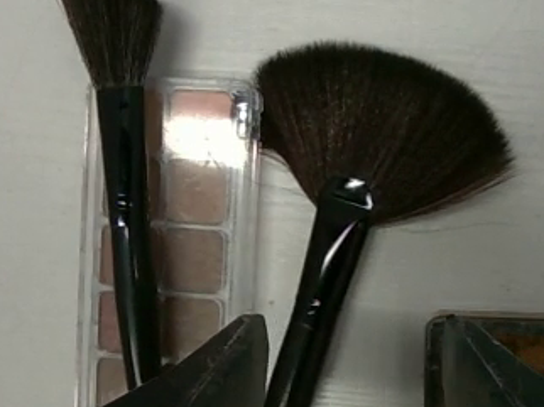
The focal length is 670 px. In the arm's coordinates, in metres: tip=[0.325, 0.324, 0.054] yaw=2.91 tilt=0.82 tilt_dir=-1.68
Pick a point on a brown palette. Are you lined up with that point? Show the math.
Brown palette: pixel (543, 343)
Where the gripper would land, going straight down: (375, 303)
Gap right in the picture ~ 0.047 m
Gap up in the picture ~ -0.009 m
Picture right, in the arm's axes = (cos(yaw), sin(yaw)) = (cos(2.91), sin(2.91)) = (-0.973, 0.230)
Picture up, in the arm's axes = (-sin(yaw), cos(yaw)) = (-0.230, -0.973)
Move = gap right * picture right + gap up * picture up = 0.047 * (-0.973, 0.230) + (-0.009) * (-0.230, -0.973) = (-0.044, 0.020) m
Goal = tip + move = (0.325, 0.324) + (-0.044, 0.020) = (0.281, 0.344) m
Distance to move = sqrt((-0.044)**2 + 0.020**2) = 0.048 m
Lined up (within 0.02 m)? 0.048 >= 0.02, so no
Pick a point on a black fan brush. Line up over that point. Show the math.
Black fan brush: pixel (375, 124)
Where the gripper would land, going straight down: (375, 303)
Gap right in the picture ~ 0.001 m
Gap up in the picture ~ 0.053 m
Picture right, in the arm's axes = (cos(yaw), sin(yaw)) = (cos(2.91), sin(2.91)) = (-0.973, 0.230)
Picture up, in the arm's axes = (-sin(yaw), cos(yaw)) = (-0.230, -0.973)
Move = gap right * picture right + gap up * picture up = 0.001 * (-0.973, 0.230) + 0.053 * (-0.230, -0.973) = (-0.013, -0.051) m
Goal = tip + move = (0.325, 0.324) + (-0.013, -0.051) = (0.312, 0.273) m
Distance to move = sqrt((-0.013)**2 + (-0.051)**2) = 0.053 m
Lined up to begin with (within 0.02 m)? 0.053 >= 0.02, so no
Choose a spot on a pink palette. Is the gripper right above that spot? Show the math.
Pink palette: pixel (198, 225)
Where the gripper would land, going straight down: (375, 303)
Gap right in the picture ~ -0.052 m
Gap up in the picture ~ 0.024 m
Picture right, in the arm's axes = (cos(yaw), sin(yaw)) = (cos(2.91), sin(2.91)) = (-0.973, 0.230)
Picture up, in the arm's axes = (-sin(yaw), cos(yaw)) = (-0.230, -0.973)
Move = gap right * picture right + gap up * picture up = -0.052 * (-0.973, 0.230) + 0.024 * (-0.230, -0.973) = (0.045, -0.035) m
Goal = tip + move = (0.325, 0.324) + (0.045, -0.035) = (0.370, 0.289) m
Distance to move = sqrt(0.045**2 + (-0.035)**2) = 0.057 m
Lined up (within 0.02 m)? 0.057 >= 0.02, so no
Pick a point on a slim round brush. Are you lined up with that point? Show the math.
Slim round brush: pixel (114, 22)
Where the gripper would land, going straight down: (375, 303)
Gap right in the picture ~ -0.071 m
Gap up in the picture ~ 0.081 m
Picture right, in the arm's axes = (cos(yaw), sin(yaw)) = (cos(2.91), sin(2.91)) = (-0.973, 0.230)
Picture up, in the arm's axes = (-sin(yaw), cos(yaw)) = (-0.230, -0.973)
Move = gap right * picture right + gap up * picture up = -0.071 * (-0.973, 0.230) + 0.081 * (-0.230, -0.973) = (0.050, -0.095) m
Goal = tip + move = (0.325, 0.324) + (0.050, -0.095) = (0.375, 0.229) m
Distance to move = sqrt(0.050**2 + (-0.095)**2) = 0.107 m
Lined up (within 0.02 m)? 0.107 >= 0.02, so no
